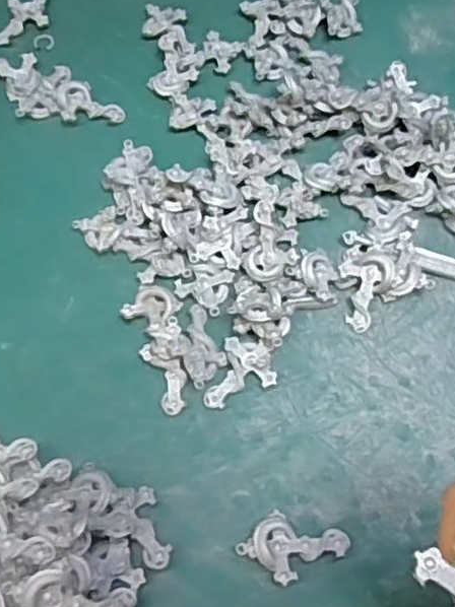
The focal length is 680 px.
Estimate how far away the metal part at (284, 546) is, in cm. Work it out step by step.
Endpoints: (275, 510), (340, 557)
Actual span ~ 3.8 cm
Apparent span = sqrt((340 - 275)**2 + (557 - 510)**2) = 80 px
Distance from the camera = focal length * actual span / apparent span = 680 * 3.8 / 80 = 32.3 cm
